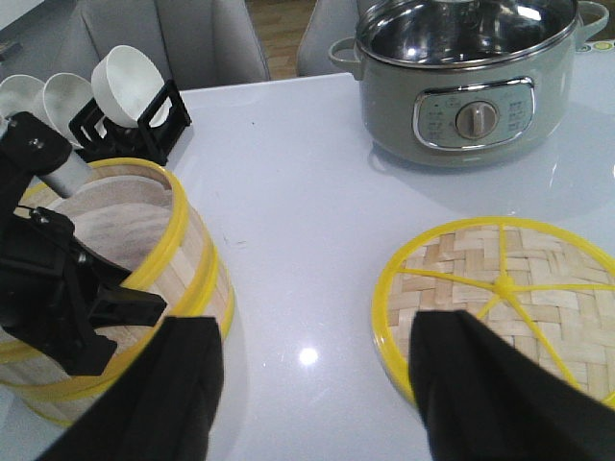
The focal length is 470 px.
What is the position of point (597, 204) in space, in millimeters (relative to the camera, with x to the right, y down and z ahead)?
(300, -16, 490)

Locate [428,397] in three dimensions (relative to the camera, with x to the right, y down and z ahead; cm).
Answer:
(2.3, 3.3, 8.9)

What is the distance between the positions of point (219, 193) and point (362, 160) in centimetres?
19.4

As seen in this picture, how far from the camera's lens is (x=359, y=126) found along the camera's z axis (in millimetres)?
677

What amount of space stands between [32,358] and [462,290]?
33.6 cm

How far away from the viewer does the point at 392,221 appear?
52.9 cm

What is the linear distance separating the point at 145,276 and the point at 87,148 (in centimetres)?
43.7

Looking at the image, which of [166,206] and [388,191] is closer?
[166,206]

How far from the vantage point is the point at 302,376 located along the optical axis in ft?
1.356

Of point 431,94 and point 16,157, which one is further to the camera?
point 431,94

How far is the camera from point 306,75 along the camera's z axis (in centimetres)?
84.9

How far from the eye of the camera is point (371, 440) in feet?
1.194

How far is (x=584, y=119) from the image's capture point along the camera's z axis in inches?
23.31

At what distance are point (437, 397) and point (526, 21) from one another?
0.559 metres

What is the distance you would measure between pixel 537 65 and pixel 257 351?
38.7cm

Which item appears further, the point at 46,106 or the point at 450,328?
the point at 46,106

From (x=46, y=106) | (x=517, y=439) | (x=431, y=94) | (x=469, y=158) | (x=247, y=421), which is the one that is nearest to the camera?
(x=517, y=439)

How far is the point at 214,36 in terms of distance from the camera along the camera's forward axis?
0.903m

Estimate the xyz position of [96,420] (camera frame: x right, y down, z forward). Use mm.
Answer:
(-31, 29, 70)

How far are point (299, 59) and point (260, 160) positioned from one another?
0.290 metres

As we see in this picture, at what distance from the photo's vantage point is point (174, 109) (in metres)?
0.738

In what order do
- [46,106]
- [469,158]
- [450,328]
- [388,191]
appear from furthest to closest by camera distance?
[46,106], [388,191], [469,158], [450,328]

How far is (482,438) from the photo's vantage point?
69 mm
